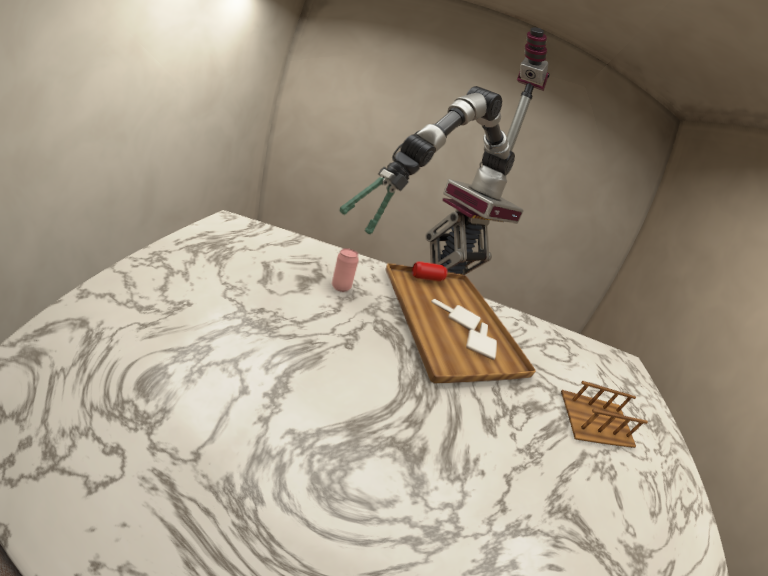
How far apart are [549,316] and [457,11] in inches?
108.64

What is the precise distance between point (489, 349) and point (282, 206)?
2.33 metres

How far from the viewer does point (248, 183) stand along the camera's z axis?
2267 millimetres

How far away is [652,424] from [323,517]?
110.3 centimetres

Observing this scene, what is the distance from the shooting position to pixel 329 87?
6.499ft

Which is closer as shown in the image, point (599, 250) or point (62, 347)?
point (62, 347)

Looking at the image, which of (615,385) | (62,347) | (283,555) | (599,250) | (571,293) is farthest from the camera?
(571,293)

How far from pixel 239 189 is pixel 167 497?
2371mm

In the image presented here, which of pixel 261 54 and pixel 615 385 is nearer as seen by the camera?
pixel 615 385

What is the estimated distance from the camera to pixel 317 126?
7.068 ft

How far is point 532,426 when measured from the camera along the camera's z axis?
60.1 centimetres

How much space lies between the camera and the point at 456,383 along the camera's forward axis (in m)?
0.68

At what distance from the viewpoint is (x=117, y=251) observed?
3.786 ft

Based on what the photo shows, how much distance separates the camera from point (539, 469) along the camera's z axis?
0.49 m

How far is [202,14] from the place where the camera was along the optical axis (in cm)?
91.7

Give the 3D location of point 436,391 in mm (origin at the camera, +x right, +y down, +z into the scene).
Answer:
(118, 234, 637)

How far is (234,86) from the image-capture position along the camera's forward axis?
153.2 centimetres

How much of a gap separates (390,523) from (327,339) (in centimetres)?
43.2

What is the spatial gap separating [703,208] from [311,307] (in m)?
2.58

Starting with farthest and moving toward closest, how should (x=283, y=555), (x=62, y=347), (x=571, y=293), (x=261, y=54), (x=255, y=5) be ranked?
(x=571, y=293)
(x=261, y=54)
(x=255, y=5)
(x=62, y=347)
(x=283, y=555)

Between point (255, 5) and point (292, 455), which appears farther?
point (255, 5)

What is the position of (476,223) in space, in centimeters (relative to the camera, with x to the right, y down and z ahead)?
(42.8, -29.8, 130.9)

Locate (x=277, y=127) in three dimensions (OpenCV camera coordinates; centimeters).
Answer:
(-92.1, -138.8, 220.5)
